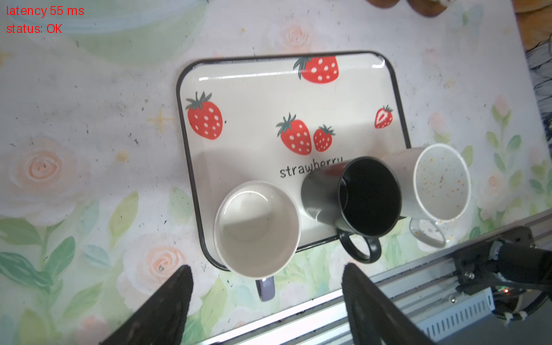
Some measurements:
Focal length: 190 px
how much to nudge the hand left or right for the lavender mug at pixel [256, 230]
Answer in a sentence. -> The left/right displacement of the lavender mug at pixel [256, 230] relative to the tool tip is 0.014 m to the left.
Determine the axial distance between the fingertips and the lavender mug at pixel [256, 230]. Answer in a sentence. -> Only counting the approach direction, the lavender mug at pixel [256, 230] is forward of the fingertip plane by 0.142 m.
